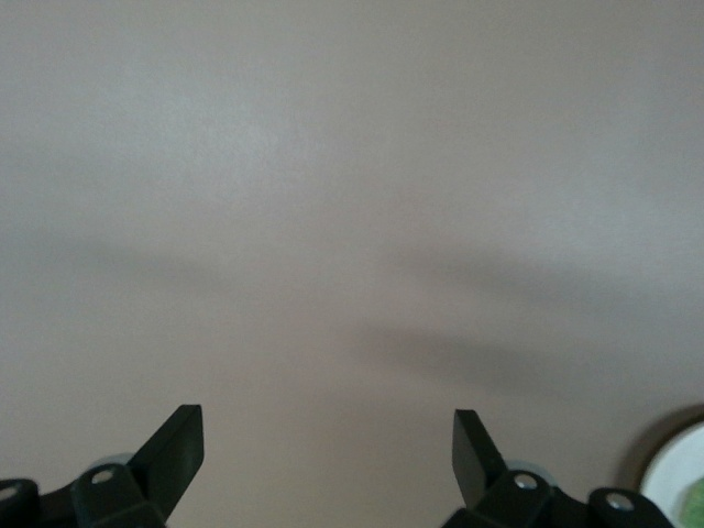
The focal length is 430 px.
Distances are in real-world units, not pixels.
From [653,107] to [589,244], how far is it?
13.6 cm

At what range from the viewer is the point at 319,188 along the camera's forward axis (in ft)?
1.329

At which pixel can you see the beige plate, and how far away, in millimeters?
[673, 476], 436 millimeters

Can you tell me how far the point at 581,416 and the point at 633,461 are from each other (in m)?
0.078

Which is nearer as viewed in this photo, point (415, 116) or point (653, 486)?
point (415, 116)

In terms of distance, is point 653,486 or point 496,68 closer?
point 496,68

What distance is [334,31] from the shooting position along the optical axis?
383 mm

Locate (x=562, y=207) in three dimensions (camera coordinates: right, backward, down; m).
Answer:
(0.198, -0.404, -0.059)

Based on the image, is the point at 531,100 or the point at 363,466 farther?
the point at 363,466

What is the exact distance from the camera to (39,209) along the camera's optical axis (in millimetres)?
414

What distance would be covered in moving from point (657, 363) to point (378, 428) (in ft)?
0.953

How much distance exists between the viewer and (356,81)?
0.389 meters

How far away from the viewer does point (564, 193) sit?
402mm

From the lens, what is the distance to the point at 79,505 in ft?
0.325

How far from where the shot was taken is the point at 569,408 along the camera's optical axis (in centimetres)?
43.8

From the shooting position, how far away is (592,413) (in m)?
0.438

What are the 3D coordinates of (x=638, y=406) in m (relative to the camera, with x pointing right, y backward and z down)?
(0.292, -0.436, 0.142)

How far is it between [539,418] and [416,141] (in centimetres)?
30.8
